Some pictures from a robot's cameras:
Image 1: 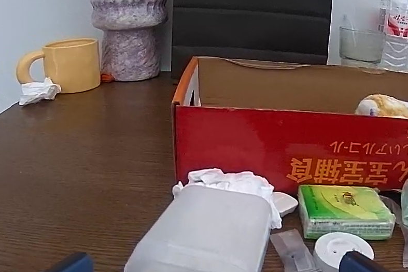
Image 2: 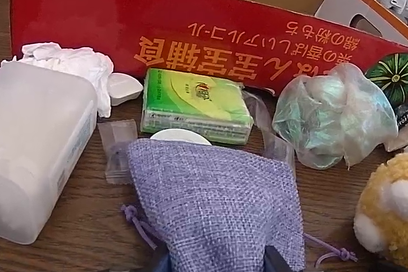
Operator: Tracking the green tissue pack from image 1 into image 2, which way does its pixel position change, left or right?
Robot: left
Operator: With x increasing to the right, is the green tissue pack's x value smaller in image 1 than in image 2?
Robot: no
